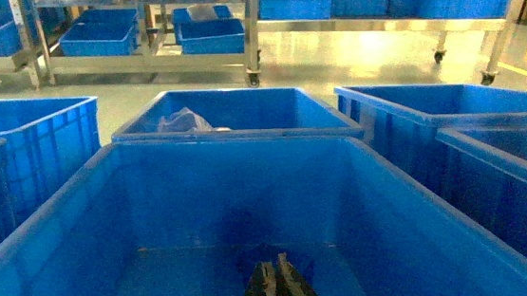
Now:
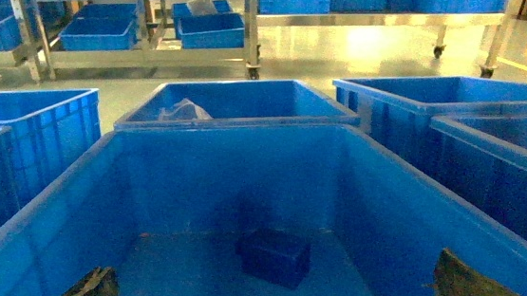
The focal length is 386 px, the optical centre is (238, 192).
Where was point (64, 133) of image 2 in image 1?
[61, 143]
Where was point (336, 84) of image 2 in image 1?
[338, 92]
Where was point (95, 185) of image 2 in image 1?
[91, 202]
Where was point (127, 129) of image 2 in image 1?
[125, 142]
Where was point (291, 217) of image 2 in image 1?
[293, 232]
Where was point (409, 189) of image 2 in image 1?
[418, 209]
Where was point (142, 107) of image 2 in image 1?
[141, 117]
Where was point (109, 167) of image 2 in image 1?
[106, 182]
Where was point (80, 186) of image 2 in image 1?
[74, 205]
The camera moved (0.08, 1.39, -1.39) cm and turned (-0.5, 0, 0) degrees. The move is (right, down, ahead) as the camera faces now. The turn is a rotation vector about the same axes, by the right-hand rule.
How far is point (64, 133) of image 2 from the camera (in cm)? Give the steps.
In image 1: (61, 143)
Lens distortion: small
Without the rotation = (61, 143) rotated by (0.5, 0, 0) degrees = (61, 140)
Parallax in y = 140 - 133 = 7 px, too small to triangulate
Estimated depth ≈ 74.6 cm
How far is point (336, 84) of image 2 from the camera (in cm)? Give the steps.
In image 1: (338, 92)
Lens distortion: small
Without the rotation = (338, 92) rotated by (0.5, 0, 0) degrees = (338, 88)
Parallax in y = 88 - 84 = 4 px, too small to triangulate
Estimated depth ≈ 91.4 cm
